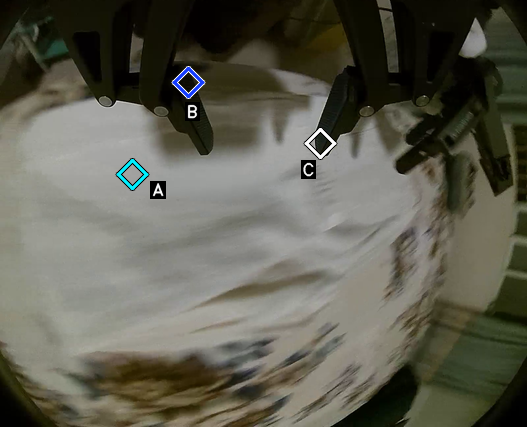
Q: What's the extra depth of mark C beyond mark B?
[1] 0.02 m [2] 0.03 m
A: [2] 0.03 m
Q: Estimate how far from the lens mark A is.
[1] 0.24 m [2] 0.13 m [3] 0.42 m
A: [2] 0.13 m
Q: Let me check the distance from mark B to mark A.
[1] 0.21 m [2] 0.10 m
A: [2] 0.10 m
